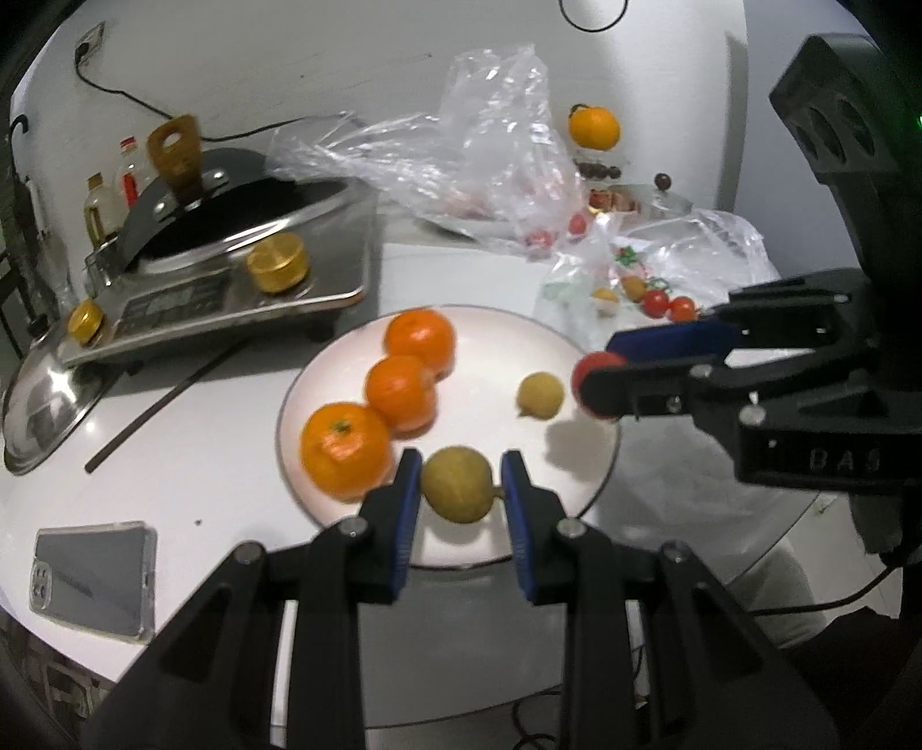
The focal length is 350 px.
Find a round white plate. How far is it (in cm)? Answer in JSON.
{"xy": [568, 454], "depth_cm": 17.1}
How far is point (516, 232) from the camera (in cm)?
38.9
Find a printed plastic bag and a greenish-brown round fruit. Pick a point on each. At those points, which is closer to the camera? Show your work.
Printed plastic bag: pixel (484, 168), depth ≈ 34.7 cm
Greenish-brown round fruit: pixel (456, 480), depth ≈ 10.8 cm
Depths: 10.8 < 34.7
Closer: greenish-brown round fruit
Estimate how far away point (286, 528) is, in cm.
15.3
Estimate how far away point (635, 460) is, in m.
0.177
